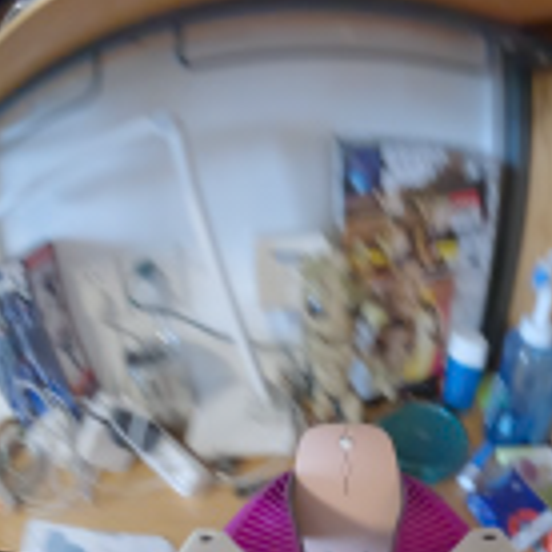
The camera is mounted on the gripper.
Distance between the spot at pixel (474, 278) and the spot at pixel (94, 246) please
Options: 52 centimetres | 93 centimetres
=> 52 centimetres
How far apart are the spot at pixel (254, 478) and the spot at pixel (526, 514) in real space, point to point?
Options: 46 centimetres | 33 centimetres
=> 33 centimetres
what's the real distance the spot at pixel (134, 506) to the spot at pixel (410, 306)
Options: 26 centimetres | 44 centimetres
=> 44 centimetres
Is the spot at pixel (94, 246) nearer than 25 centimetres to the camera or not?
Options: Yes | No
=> No
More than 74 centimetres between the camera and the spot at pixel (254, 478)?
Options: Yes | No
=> No
